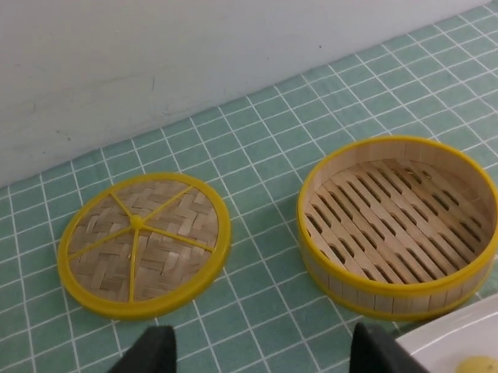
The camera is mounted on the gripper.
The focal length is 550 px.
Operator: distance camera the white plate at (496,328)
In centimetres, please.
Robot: 57.7 cm.
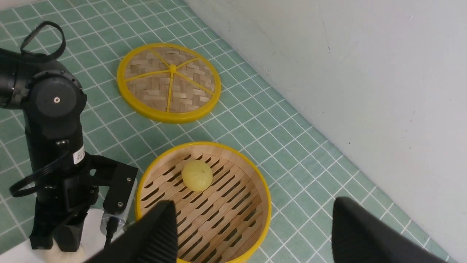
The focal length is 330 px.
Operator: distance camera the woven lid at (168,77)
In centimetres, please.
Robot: 71.9 cm.
